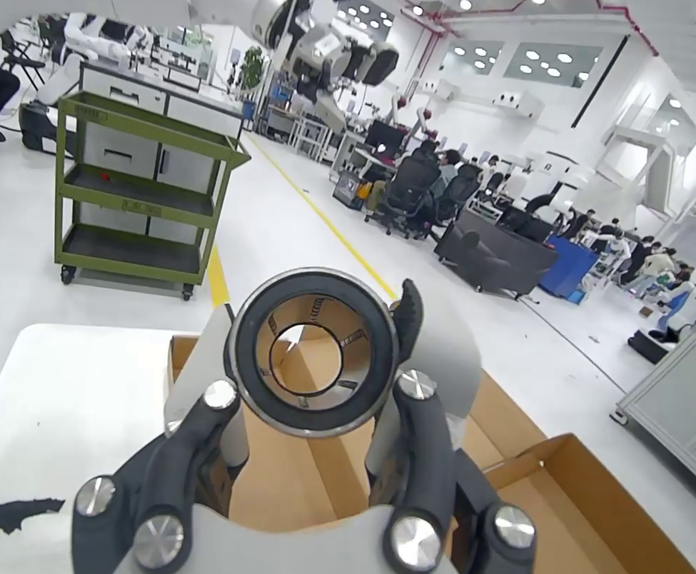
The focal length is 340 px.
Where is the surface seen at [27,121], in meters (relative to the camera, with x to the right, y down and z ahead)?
(-2.256, -1.190, 2.099)

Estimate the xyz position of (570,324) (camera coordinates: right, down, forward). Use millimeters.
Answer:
(2311, 391, 3754)

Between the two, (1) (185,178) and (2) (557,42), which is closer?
(1) (185,178)

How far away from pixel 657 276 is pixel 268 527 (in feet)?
22.677

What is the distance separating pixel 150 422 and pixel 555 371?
9.451 feet

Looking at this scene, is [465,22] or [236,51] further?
[465,22]

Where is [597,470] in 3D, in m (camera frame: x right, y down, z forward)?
(0.245, 0.180, 0.338)

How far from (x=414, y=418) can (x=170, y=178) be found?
177.8 centimetres

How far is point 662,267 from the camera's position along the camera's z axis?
17.466 ft

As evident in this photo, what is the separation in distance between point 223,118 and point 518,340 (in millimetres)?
2633

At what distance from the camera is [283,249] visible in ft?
8.015

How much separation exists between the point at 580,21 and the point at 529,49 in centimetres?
78.5

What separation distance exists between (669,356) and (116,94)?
3310mm

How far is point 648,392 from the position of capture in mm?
2236

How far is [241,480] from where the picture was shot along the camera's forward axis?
1.366ft

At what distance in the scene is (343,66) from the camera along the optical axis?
431 millimetres

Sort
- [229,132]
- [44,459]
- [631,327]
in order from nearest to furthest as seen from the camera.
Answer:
[44,459] → [229,132] → [631,327]

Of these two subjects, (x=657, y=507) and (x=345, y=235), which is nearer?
(x=657, y=507)

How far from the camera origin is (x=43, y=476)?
0.322 meters

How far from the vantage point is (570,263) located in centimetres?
395.5

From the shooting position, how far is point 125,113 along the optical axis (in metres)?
1.257

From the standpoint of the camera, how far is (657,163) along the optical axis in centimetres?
536.8

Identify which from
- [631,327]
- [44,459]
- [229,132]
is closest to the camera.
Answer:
[44,459]
